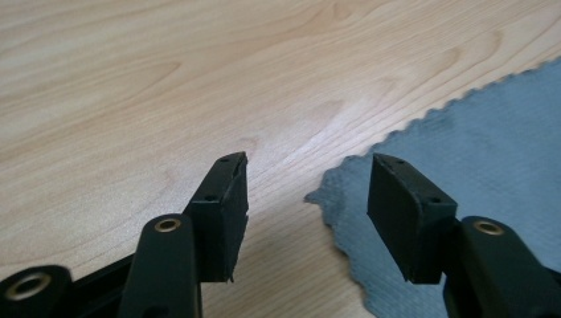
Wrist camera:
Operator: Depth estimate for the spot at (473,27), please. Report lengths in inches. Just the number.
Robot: 7.1
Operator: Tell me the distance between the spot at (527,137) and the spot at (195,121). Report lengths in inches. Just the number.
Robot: 6.8
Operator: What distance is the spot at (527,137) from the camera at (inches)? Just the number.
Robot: 5.9
